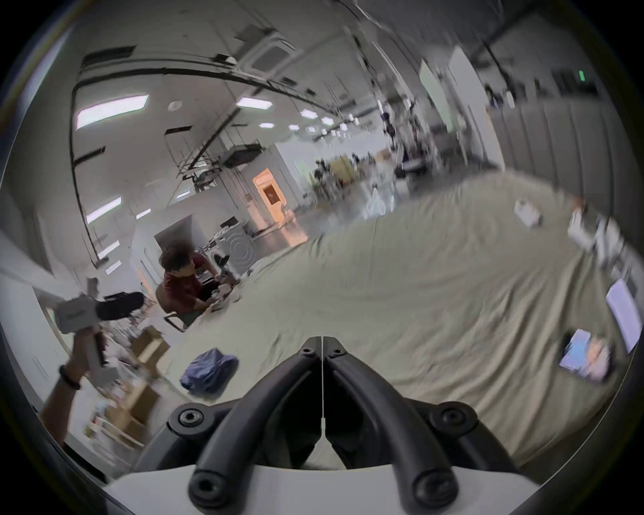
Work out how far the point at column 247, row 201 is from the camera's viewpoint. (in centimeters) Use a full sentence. The z-distance from the camera to the point at column 247, row 201 is 760.1 cm.
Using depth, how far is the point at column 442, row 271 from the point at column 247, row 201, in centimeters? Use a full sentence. Taking depth into account, the point at column 442, row 271 and the point at column 247, row 201 are 835.6 cm apart.
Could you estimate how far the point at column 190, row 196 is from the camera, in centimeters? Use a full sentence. The range from the camera to the point at column 190, row 196 is 623.6 cm.
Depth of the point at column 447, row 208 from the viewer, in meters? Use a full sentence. In camera coordinates, the point at column 447, row 208 has a depth of 0.707 m.
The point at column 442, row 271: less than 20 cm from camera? nope
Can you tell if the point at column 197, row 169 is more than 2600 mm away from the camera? yep
